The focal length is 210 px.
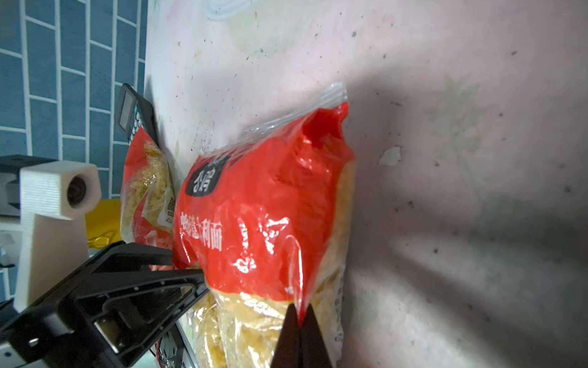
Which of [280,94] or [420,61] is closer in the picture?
[420,61]

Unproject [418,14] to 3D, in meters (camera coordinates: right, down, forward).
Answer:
(0.062, -0.078, 0.107)

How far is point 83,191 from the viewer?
140mm

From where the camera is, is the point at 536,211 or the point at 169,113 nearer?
the point at 536,211

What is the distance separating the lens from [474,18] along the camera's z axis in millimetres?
92

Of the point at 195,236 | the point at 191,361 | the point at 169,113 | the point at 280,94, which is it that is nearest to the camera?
the point at 195,236

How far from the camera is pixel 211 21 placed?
0.26m

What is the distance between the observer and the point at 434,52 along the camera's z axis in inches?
4.01

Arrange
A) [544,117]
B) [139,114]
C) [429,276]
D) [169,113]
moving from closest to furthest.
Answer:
[544,117], [429,276], [169,113], [139,114]

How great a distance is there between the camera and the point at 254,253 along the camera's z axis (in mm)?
95

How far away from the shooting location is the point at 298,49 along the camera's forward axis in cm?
16.2

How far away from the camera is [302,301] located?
79 millimetres

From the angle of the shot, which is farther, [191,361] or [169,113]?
[169,113]

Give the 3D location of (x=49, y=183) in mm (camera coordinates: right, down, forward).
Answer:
(-137, 0, 121)

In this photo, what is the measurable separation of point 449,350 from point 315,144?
0.352ft

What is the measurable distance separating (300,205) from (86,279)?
16.3 centimetres

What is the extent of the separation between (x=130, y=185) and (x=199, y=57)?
0.21 m

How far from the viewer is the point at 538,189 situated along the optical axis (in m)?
0.08

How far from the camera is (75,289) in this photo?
13.5 centimetres

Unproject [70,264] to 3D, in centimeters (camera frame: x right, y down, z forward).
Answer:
(-16.4, 5.5, 15.6)

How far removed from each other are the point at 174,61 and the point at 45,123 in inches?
13.01

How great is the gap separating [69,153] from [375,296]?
654 millimetres
